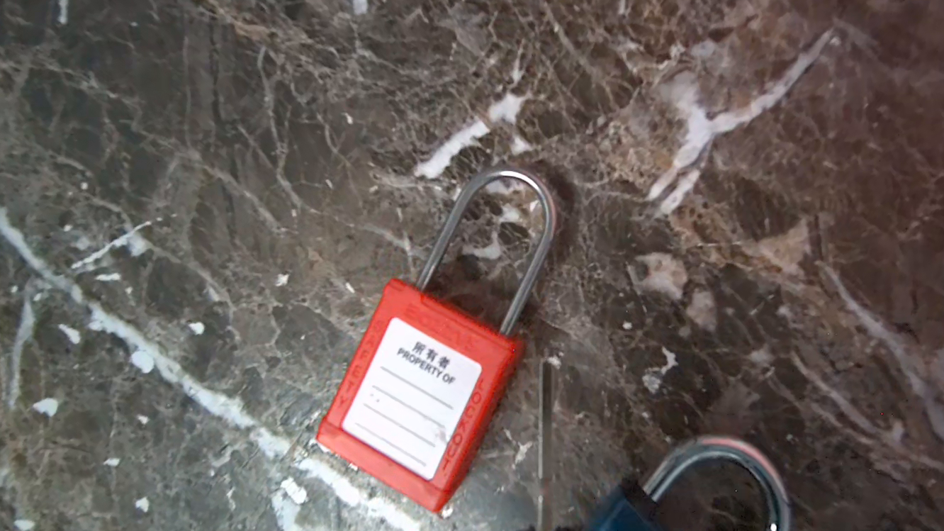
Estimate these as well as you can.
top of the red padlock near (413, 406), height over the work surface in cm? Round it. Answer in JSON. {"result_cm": 2}
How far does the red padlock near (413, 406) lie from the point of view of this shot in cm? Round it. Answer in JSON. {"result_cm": 12}
